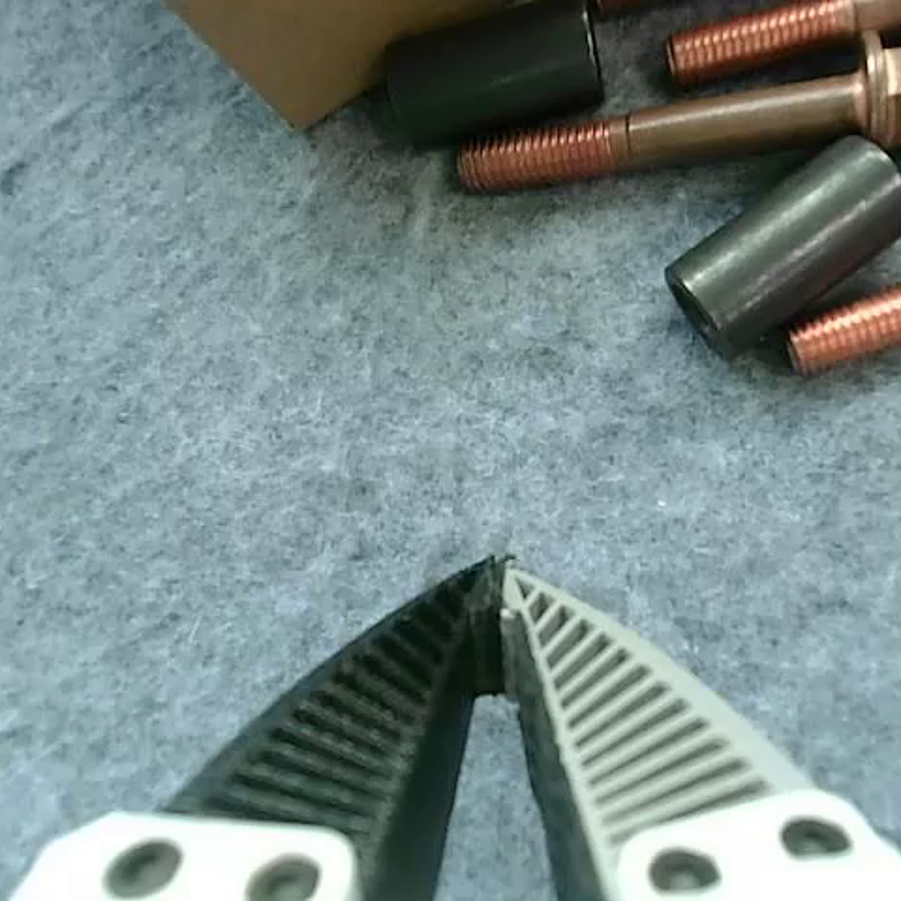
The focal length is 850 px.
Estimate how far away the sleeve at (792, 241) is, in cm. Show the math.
True size ≈ 1.7 cm
Edge pixels: (761, 199), (827, 290)
Apparent size = √((827 − 761)² + (290 − 199)²) = 112 px
Distance from the camera = focal length × true size / apparent size = 850 × 1.7 / 112 = 12.9 cm
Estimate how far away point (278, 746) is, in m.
0.09
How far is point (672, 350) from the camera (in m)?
0.14
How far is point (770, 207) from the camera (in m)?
0.12
